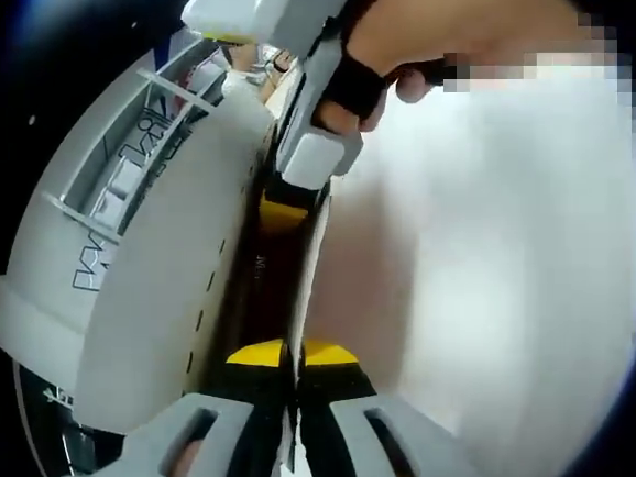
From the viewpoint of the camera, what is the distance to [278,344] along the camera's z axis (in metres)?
0.103

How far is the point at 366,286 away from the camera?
177mm

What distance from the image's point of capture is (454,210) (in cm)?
14.3

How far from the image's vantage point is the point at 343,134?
0.281 feet

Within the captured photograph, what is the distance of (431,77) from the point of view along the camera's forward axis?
3.50 inches

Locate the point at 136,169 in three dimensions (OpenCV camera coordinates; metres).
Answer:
(-1.464, -0.560, 1.419)

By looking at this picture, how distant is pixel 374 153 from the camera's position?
0.234 meters

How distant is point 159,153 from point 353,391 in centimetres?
218.3

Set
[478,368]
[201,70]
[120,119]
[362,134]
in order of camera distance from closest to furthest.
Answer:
1. [478,368]
2. [362,134]
3. [120,119]
4. [201,70]

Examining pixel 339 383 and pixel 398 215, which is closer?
pixel 339 383

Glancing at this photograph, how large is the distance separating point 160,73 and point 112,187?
131.3 cm

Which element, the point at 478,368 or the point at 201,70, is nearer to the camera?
the point at 478,368

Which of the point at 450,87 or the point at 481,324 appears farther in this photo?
the point at 450,87

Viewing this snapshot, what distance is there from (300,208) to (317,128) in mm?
50

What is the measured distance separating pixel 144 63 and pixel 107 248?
2.551 m

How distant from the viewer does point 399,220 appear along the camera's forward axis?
0.178 meters

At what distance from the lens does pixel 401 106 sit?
229mm

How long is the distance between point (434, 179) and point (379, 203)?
2.17 inches

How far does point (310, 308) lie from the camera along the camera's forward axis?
211mm

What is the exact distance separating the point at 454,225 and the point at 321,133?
0.367 feet

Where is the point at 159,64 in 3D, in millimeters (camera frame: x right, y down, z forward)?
(-2175, -2462, 1987)

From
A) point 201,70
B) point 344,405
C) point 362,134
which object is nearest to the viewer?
point 344,405

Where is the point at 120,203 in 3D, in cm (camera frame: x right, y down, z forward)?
(-151.1, -26.2, 130.5)
